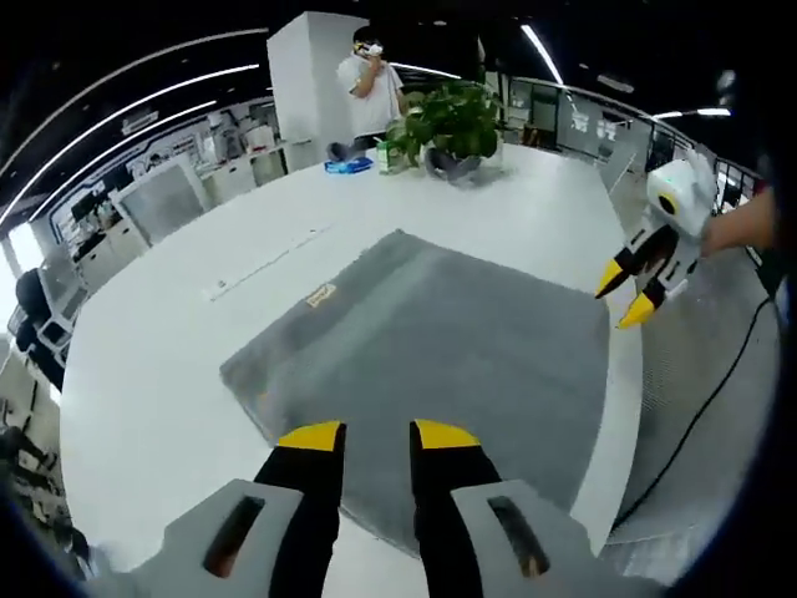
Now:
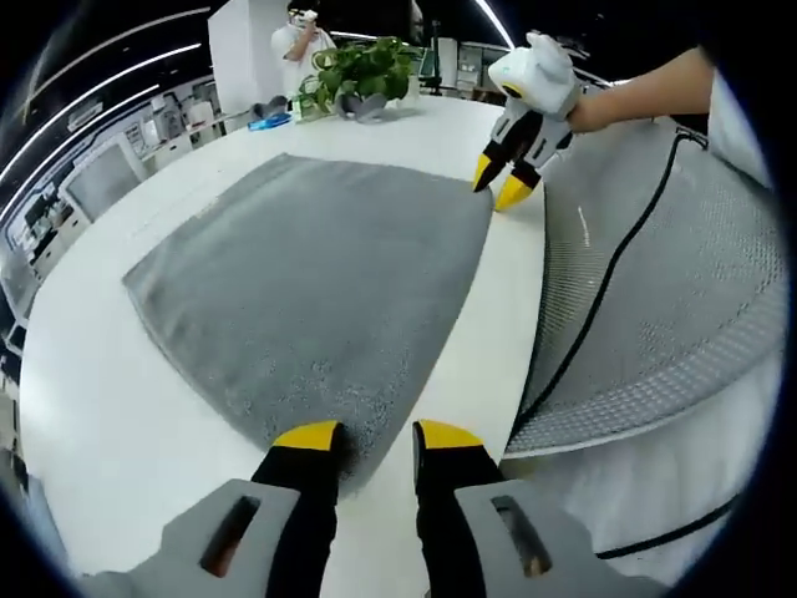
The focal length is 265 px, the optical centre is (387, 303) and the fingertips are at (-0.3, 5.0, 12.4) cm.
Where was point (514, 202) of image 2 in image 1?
[635, 323]
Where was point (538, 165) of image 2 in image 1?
[669, 288]
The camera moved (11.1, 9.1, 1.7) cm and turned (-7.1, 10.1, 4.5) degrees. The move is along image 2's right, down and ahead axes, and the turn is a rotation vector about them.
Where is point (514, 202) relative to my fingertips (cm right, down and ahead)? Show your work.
In image 1: (635, 323)
Lens distortion: too large to triangulate
Depth ≈ 24.5 cm
Right of the camera ≈ 13.6 cm
Down from the camera ≈ -10.8 cm
Offset = (right, down, depth) − fingertips = (13.6, -10.8, 24.5) − (-0.3, 5.0, 12.4) = (13.9, -15.8, 12.1) cm
Would the fingertips close on that exact spot? no
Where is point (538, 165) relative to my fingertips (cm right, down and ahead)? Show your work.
In image 1: (669, 288)
Lens distortion: too large to triangulate
Depth ≈ 20.8 cm
Right of the camera ≈ 15.3 cm
Down from the camera ≈ -13.9 cm
Offset = (right, down, depth) − fingertips = (15.3, -13.9, 20.8) − (-0.3, 5.0, 12.4) = (15.6, -18.9, 8.4) cm
Would the fingertips close on that exact spot? no
